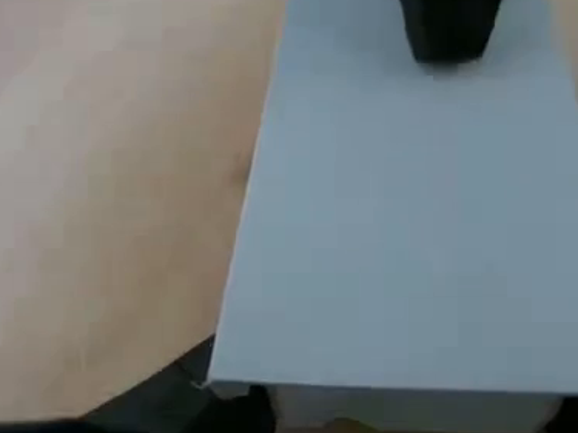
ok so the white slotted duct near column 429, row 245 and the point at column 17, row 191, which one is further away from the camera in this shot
Between the white slotted duct near column 429, row 245 and the point at column 17, row 191, the one lying at greater depth is the point at column 17, row 191.

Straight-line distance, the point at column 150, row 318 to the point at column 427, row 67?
The point at column 150, row 318 and the point at column 427, row 67 are 3.1 inches apart.

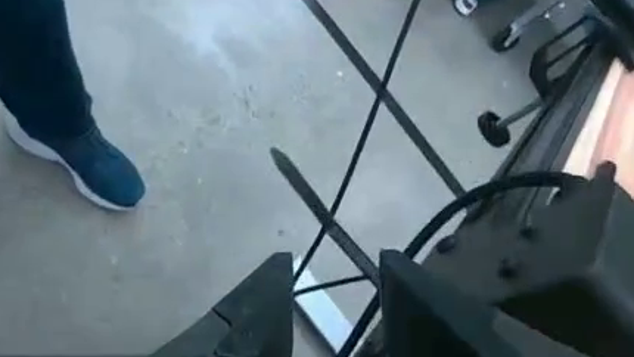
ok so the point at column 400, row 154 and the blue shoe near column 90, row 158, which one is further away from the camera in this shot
Between the point at column 400, row 154 and the blue shoe near column 90, row 158, the one lying at greater depth is the point at column 400, row 154.

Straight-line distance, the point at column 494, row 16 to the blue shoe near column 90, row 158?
The point at column 494, row 16 and the blue shoe near column 90, row 158 are 79.8 inches apart.

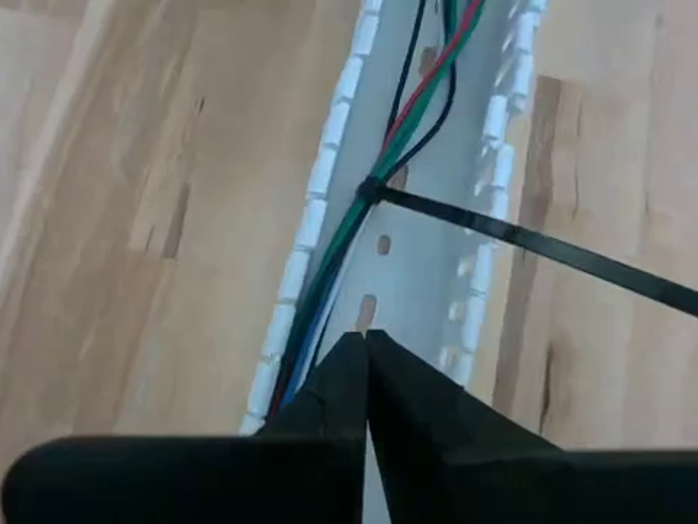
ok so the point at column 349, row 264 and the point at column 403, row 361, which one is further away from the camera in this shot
Between the point at column 349, row 264 and the point at column 403, row 361, the one lying at greater depth is the point at column 349, row 264.

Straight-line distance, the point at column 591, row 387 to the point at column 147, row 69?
The point at column 591, row 387 and the point at column 147, row 69 are 7.7 inches apart.

